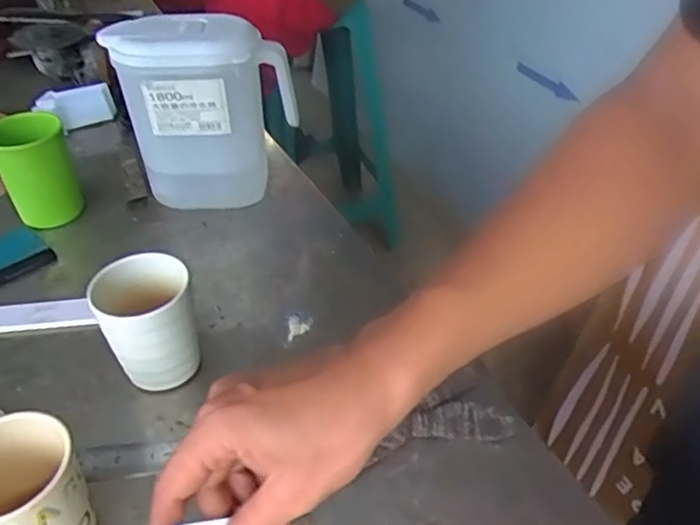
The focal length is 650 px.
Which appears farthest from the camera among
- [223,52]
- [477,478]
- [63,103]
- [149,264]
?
[63,103]

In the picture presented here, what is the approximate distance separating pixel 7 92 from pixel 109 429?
0.91 meters

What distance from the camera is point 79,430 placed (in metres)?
0.51

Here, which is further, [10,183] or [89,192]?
[89,192]

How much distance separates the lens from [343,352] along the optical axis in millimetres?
324

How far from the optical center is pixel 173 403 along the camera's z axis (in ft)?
1.75

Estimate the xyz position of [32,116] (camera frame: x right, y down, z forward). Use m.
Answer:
(-0.338, -0.155, 0.705)

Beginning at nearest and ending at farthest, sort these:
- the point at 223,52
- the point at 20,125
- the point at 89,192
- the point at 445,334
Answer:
the point at 445,334 < the point at 223,52 < the point at 20,125 < the point at 89,192

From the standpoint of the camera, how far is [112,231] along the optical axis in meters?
0.73

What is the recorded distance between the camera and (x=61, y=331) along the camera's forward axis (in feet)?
1.99

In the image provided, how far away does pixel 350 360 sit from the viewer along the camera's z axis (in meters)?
0.32

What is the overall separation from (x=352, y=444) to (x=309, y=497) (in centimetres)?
3.2

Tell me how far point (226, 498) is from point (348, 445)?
0.08 metres

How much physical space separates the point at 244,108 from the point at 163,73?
0.09m

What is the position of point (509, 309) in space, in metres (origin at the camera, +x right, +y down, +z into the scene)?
(0.083, 0.025, 0.338)

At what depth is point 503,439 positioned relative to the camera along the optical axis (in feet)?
1.59

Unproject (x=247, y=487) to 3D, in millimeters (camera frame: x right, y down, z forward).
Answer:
(-54, 119, 350)

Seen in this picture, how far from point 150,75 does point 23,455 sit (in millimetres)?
378

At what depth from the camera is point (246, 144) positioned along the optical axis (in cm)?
70.2

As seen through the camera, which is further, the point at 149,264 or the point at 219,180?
the point at 219,180

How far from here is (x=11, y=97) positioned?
1189 mm

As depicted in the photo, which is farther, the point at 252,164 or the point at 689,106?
the point at 252,164

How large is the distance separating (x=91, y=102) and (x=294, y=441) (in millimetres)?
789
